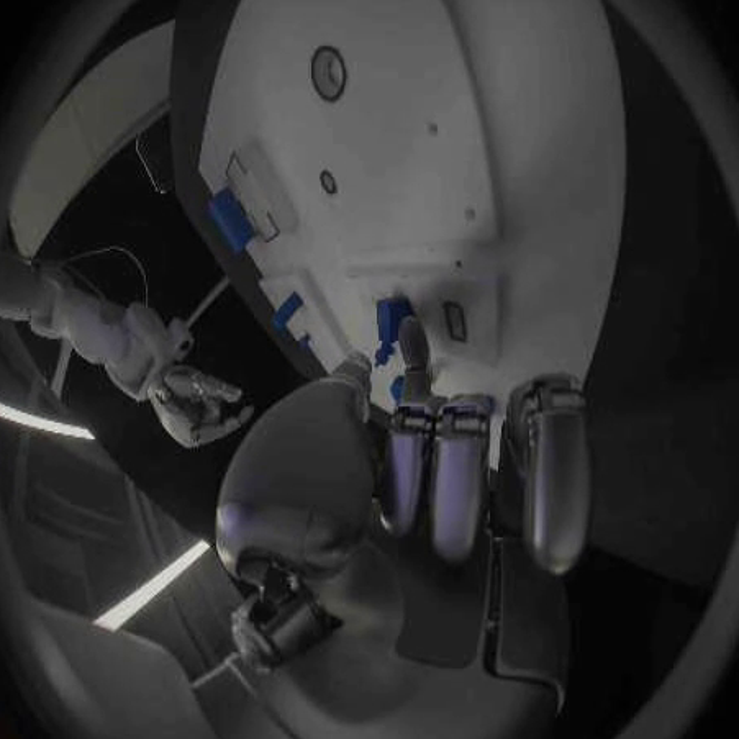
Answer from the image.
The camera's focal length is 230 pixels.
<question>So which is further, point [557, 308] or point [262, 141]?</question>
<answer>point [262, 141]</answer>
<question>When you look at this picture and think about how far things are from the camera, which would you say is nearer, point [346, 176] or point [476, 346]?</question>
<answer>point [346, 176]</answer>
<question>How much is the distance from point [346, 176] to point [476, 346] (centimetres)? No need to be exact. Say it as you would aloud.</question>
<answer>eleven centimetres</answer>
<question>Could you work out the distance between point [485, 249] and point [557, 308] (centimetres)? No need to be exact. Say it as you would aloud.</question>
<answer>four centimetres</answer>
<question>Point [557, 223] from point [262, 141], distance (centimetres)? No need to be exact. Say it as you would aloud.</question>
<answer>nineteen centimetres</answer>
<question>Checking: how far is point [557, 223] from my camera right now (centimetres)? No need to be exact. Say it as you would aloud.</question>
<answer>six centimetres</answer>
